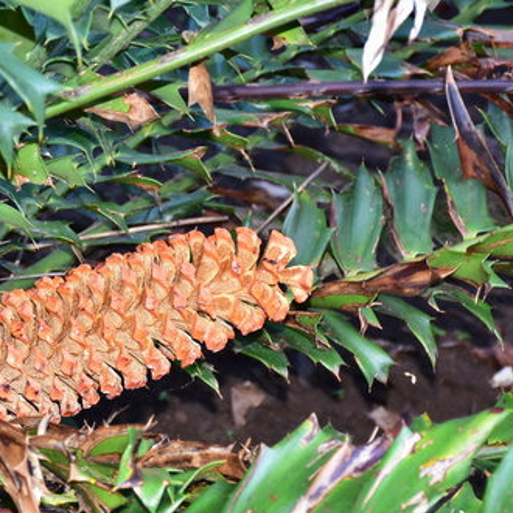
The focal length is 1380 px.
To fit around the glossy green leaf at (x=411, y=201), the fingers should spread 0.04 meters.
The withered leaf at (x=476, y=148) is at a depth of 1.26 meters.
